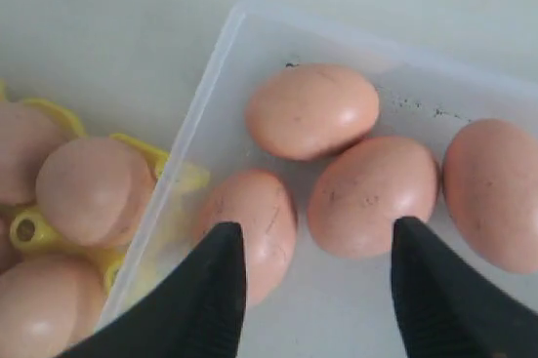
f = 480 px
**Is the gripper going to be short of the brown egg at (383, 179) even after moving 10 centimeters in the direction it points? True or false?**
False

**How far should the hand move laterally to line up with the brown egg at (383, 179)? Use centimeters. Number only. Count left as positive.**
-2.6

